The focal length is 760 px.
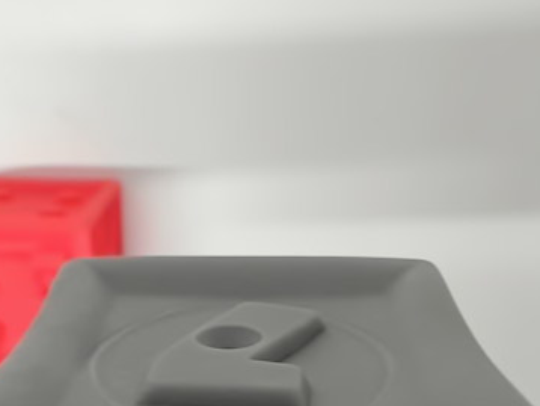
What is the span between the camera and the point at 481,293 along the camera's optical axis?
0.290 metres

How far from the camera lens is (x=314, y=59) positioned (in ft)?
0.886

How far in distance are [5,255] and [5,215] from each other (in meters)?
0.014

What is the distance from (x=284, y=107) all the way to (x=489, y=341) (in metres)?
0.120

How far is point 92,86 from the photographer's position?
0.271m

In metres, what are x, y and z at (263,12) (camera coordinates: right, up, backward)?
(-0.002, 0.065, -0.267)

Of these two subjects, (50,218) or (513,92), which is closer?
(50,218)

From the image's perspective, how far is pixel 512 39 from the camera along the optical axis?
0.885 feet

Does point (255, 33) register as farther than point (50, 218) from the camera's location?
Yes

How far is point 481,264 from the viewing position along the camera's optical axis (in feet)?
0.943

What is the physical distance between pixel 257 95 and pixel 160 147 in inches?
1.54

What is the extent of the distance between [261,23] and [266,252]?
8.2cm

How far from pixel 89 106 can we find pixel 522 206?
161 mm

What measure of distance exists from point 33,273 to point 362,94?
0.418 feet

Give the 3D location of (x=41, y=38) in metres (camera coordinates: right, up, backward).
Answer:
(-0.079, 0.056, -0.267)

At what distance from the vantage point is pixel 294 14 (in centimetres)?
26.7

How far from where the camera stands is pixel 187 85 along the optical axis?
10.69 inches

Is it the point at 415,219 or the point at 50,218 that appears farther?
the point at 415,219

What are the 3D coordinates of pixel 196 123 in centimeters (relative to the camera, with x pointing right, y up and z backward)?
(-2.6, 2.8, -27.4)

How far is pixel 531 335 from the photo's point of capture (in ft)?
0.965

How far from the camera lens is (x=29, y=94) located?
0.891 feet
